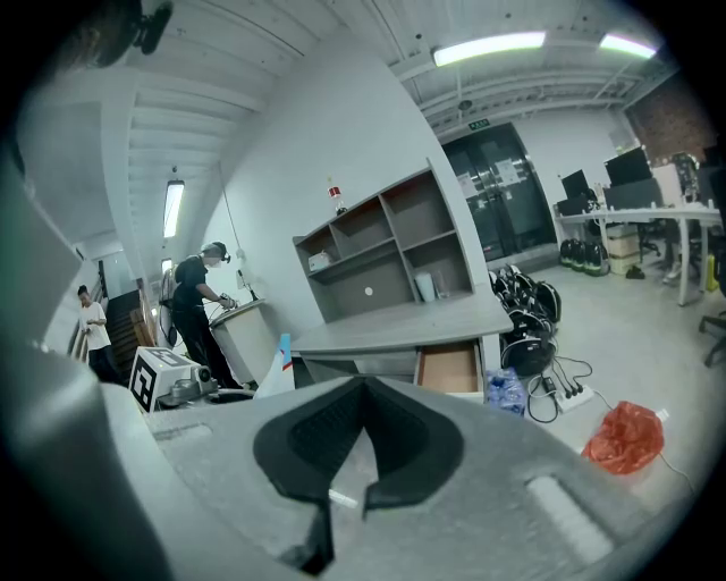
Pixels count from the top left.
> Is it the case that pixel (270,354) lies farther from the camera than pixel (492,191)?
No
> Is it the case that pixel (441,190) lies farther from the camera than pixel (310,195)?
No
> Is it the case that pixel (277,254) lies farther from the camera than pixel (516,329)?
Yes
